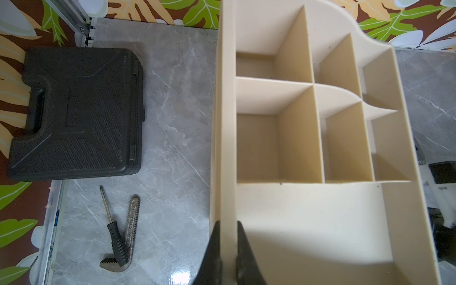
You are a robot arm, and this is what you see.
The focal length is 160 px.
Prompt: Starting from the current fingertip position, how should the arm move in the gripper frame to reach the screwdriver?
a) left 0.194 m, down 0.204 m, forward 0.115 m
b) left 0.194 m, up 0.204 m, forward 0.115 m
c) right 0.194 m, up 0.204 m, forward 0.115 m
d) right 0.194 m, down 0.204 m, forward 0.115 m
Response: a

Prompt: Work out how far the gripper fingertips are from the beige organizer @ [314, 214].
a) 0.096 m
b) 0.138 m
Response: a

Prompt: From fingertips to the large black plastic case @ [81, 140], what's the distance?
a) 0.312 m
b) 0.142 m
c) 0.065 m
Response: a

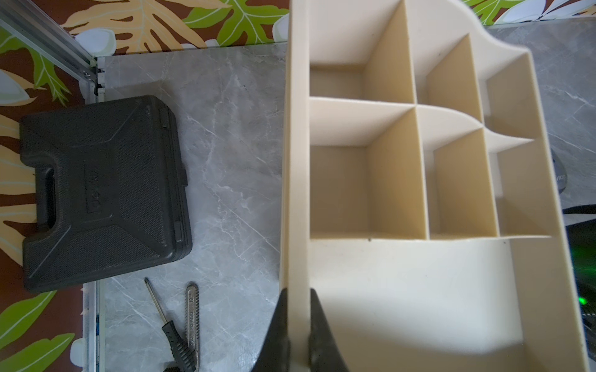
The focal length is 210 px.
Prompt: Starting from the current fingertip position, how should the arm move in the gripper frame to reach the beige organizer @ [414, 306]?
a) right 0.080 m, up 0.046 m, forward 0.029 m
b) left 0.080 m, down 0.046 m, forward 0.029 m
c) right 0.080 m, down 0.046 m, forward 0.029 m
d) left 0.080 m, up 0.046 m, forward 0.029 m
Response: c

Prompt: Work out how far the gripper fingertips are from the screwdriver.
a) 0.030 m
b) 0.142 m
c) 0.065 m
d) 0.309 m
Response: d

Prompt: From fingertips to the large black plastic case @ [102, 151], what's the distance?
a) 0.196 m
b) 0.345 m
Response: b

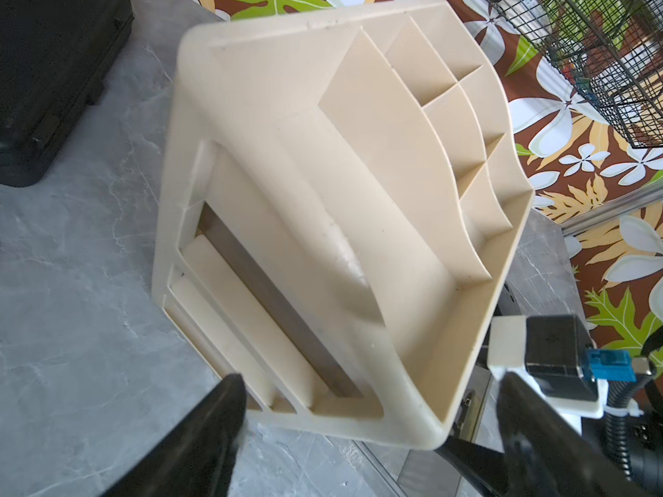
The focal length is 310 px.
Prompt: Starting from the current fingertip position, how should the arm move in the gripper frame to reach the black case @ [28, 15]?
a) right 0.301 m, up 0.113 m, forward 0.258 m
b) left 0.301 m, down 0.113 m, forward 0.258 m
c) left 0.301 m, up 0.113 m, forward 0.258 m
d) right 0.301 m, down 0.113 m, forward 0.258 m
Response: c

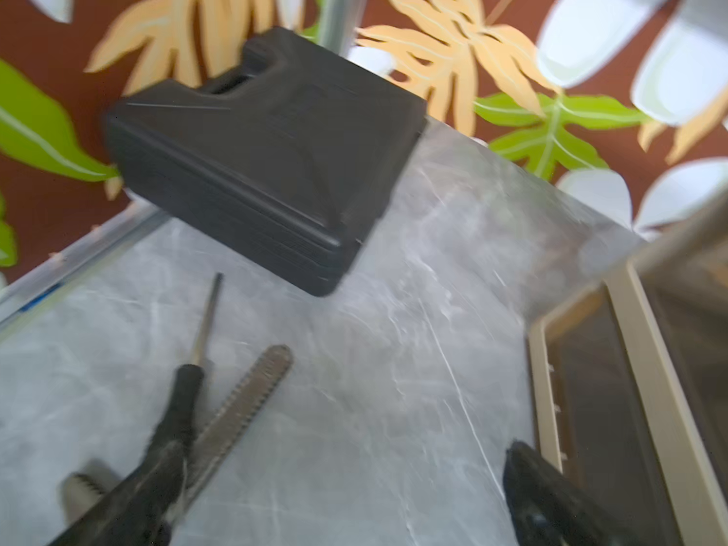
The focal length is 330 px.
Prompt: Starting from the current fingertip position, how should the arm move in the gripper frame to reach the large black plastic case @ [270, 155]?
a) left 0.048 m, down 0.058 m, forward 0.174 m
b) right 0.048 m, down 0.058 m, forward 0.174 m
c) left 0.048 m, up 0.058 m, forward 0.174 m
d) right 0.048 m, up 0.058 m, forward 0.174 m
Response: c

